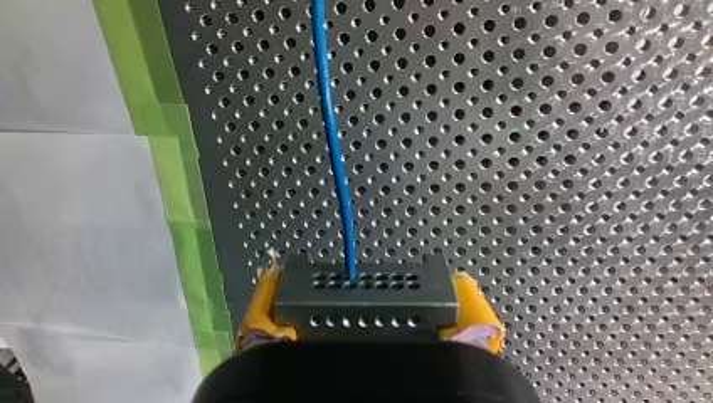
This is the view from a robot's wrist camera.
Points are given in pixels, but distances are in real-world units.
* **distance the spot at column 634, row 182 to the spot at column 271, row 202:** 28.9 centimetres
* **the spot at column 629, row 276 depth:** 42.2 centimetres
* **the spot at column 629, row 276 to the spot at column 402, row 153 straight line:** 21.6 centimetres
